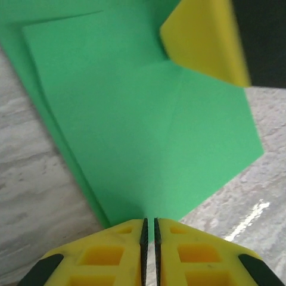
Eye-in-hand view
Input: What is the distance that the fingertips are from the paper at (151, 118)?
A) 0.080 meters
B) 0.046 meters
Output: B
